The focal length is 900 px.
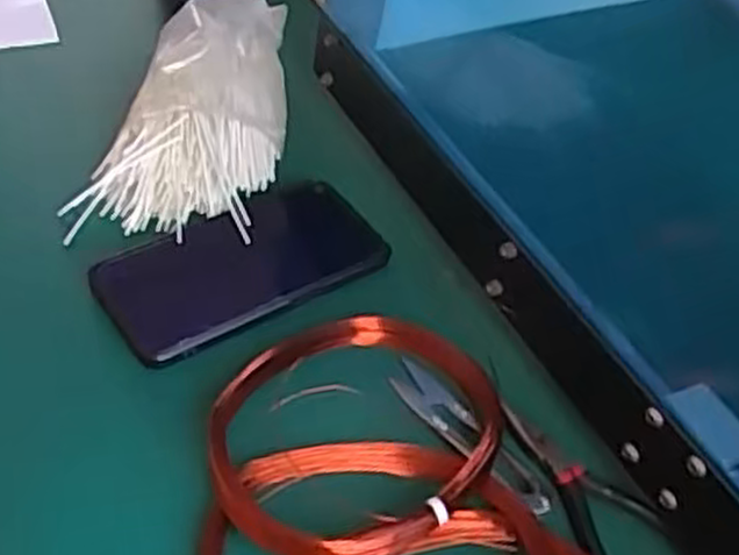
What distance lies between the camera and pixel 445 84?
628mm

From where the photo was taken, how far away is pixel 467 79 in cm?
64.1

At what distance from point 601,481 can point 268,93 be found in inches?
12.25

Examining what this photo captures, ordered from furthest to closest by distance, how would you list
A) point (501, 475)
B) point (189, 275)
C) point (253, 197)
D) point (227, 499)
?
point (253, 197) → point (189, 275) → point (501, 475) → point (227, 499)

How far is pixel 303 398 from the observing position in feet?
1.508

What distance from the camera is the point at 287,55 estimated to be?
25.69 inches

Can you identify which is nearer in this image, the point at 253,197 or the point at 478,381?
the point at 478,381

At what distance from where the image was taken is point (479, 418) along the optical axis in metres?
0.476

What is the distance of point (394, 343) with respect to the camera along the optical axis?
0.497m

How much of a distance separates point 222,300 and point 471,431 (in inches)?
5.72

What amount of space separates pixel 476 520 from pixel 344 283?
0.154 metres

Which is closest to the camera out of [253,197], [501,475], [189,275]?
[501,475]

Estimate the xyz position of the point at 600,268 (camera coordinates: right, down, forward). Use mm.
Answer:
(135, -6, 573)

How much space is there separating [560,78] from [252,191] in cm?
25.6

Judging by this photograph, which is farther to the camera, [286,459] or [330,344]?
[330,344]

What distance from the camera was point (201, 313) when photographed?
18.54 inches

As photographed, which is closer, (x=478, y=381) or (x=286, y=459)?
(x=286, y=459)

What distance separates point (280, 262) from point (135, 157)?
0.384ft

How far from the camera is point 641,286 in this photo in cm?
56.5

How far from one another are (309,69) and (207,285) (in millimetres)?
217

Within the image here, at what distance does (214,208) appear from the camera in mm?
540

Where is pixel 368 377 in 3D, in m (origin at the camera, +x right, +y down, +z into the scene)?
(-0.003, 0.052, 0.481)

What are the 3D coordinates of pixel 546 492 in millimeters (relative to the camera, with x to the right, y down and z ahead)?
(81, 102, 448)
